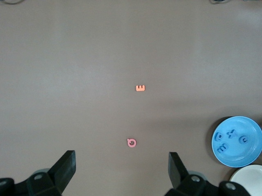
Give the two-axis move, ignoring depth, that centers the gripper on the orange letter at (140,88). Report lengths in mm. A rough figure will do. Say it as you would aloud.
Answer: right forty-one millimetres and up sixty-eight millimetres
How far forward until the jaws are level with the orange letter at (140,88), in mm? A rough figure will do. Say it as you would aloud.
Answer: four hundred thirty-nine millimetres
